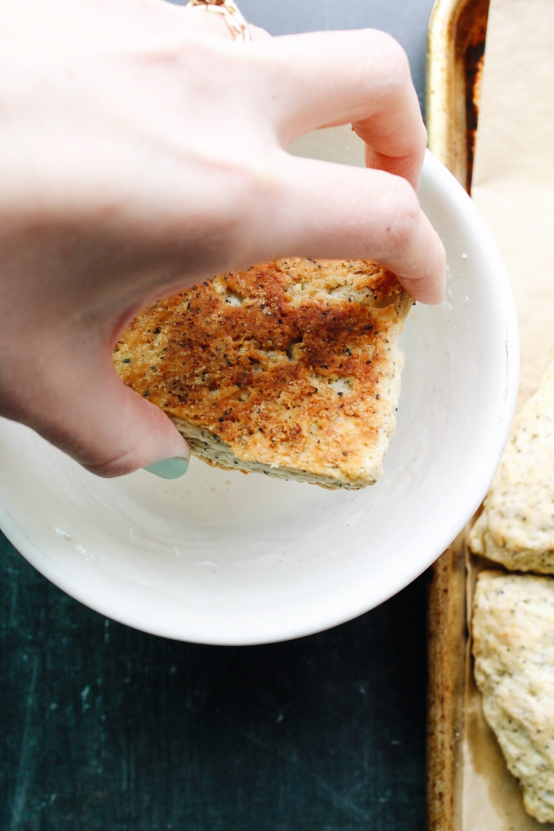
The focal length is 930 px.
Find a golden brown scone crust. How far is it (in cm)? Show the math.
Location: (278, 366)
Opposite edges: (116, 352), (398, 376)
Apparent size = √((398 - 116)² + (376 - 352)²) = 283 px
True size ≈ 7.5 cm
Depth = focal length × true size / apparent size = 930 × 7.5 / 283 = 24.6 cm
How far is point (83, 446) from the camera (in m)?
0.21
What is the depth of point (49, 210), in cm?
16.8
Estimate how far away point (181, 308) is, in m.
0.25
